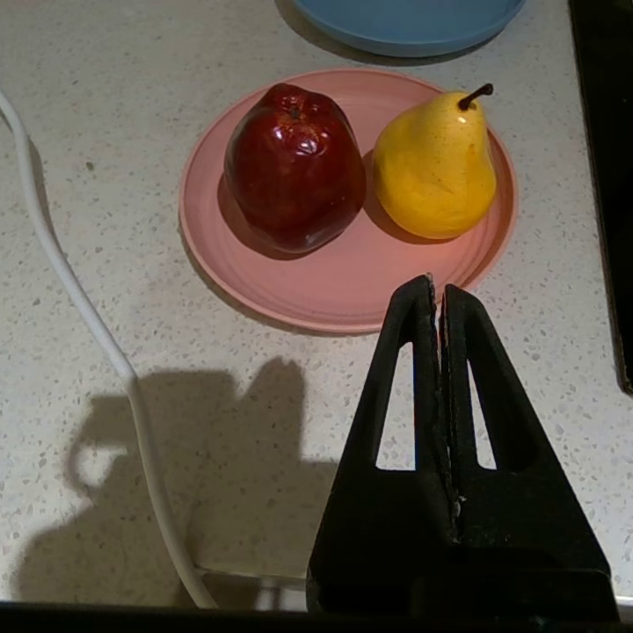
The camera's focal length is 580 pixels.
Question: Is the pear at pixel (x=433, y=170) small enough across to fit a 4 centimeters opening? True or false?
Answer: false

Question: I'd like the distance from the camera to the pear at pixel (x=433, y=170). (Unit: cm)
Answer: approx. 29.3 centimeters

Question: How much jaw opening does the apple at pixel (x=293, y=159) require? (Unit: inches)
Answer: approx. 2.6 inches

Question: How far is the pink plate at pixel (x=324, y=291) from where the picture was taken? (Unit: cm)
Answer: approx. 32.4 centimeters

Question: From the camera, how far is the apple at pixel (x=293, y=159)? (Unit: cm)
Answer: approx. 27.2 centimeters

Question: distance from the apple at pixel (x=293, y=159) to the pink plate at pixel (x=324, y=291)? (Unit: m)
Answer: approx. 0.079 meters

